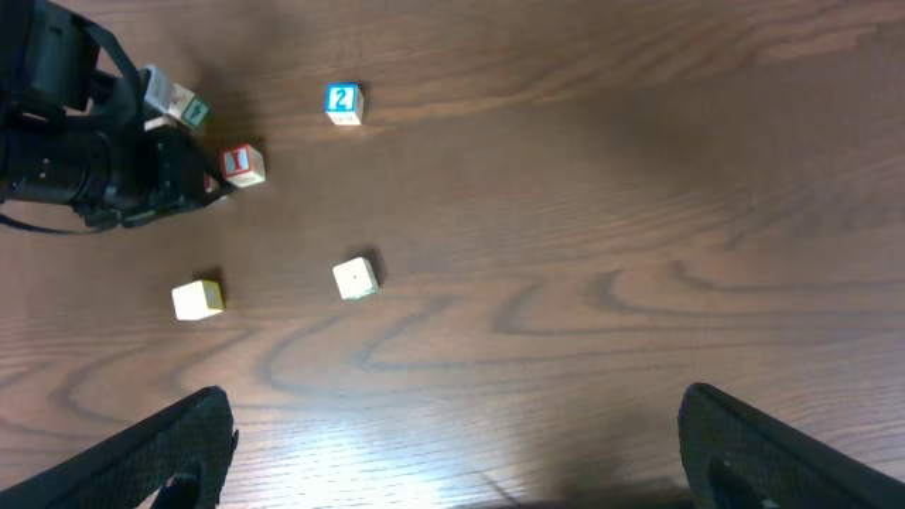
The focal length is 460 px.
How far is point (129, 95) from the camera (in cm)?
36.4
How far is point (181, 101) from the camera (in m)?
0.462
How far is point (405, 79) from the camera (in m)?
0.482
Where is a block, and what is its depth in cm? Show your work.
Pixel: (195, 297)
Edge pixels: (193, 283), (202, 319)
Size in the image = √((202 − 193)² + (319 − 283)²) = 37 px
True size ≈ 3.5 cm
Distance from the camera = focal length × true size / size in the image = 460 × 3.5 / 37 = 43.5 cm
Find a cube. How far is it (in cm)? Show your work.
Pixel: (354, 273)
Edge pixels: (338, 285), (373, 272)
Size in the image = √((373 − 338)² + (285 − 272)²) = 37 px
True size ≈ 3.4 cm
Distance from the camera = focal length × true size / size in the image = 460 × 3.4 / 37 = 42.3 cm
